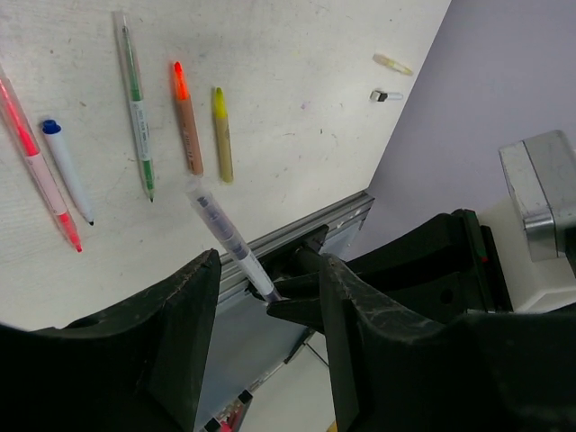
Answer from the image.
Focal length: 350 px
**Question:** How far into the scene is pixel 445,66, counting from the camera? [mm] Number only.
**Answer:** 635

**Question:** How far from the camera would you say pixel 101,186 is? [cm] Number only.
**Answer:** 26.3

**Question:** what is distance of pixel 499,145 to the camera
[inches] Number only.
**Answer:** 24.5

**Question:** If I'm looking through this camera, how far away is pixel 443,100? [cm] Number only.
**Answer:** 65.5

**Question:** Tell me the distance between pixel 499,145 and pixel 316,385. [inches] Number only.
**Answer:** 86.1

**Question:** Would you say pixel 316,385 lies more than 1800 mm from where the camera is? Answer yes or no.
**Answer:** yes

